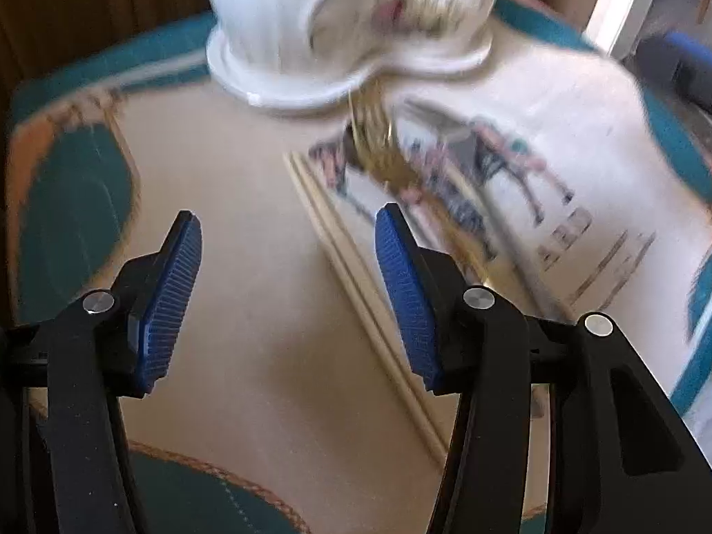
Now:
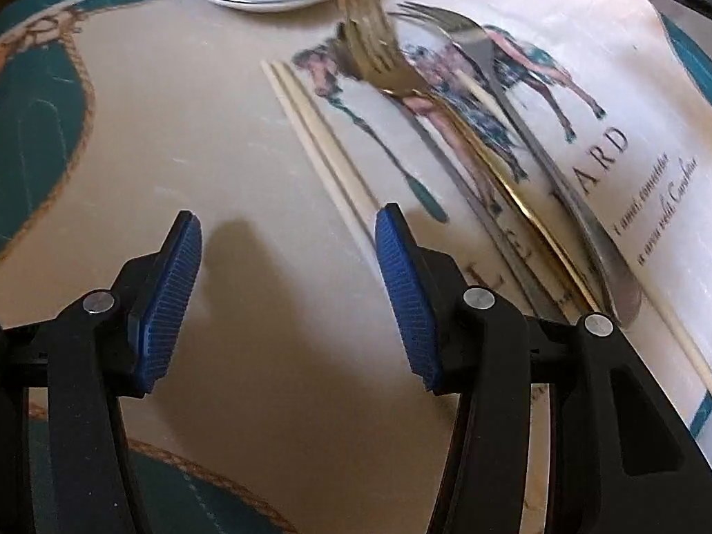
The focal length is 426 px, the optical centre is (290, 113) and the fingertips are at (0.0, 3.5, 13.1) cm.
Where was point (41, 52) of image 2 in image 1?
[88, 133]
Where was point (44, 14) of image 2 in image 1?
[87, 94]
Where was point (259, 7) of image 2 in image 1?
[280, 109]
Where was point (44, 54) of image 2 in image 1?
[91, 135]
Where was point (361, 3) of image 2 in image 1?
[367, 103]
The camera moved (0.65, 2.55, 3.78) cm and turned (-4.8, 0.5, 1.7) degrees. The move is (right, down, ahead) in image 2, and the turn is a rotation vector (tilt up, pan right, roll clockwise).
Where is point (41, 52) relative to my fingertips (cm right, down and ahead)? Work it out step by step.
In image 1: (88, 133)
Lens distortion: too large to triangulate
Depth by eye: about 18.4 cm
Right of the camera: about -12.4 cm
Down from the camera: about -3.1 cm
From the fingertips = (right, down, depth) - fingertips = (-12.4, -3.1, 18.4) - (0.0, 3.5, 13.1) = (-12.4, -6.6, 5.3) cm
Is that point where the fingertips would close? no
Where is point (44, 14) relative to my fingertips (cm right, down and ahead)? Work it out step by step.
In image 1: (87, 94)
Lens distortion: too large to triangulate
Depth by eye: about 20.3 cm
Right of the camera: about -13.6 cm
Down from the camera: about -5.5 cm
From the fingertips = (right, down, depth) - fingertips = (-13.6, -5.5, 20.3) - (0.0, 3.5, 13.1) = (-13.6, -9.0, 7.2) cm
Is that point where the fingertips would close? no
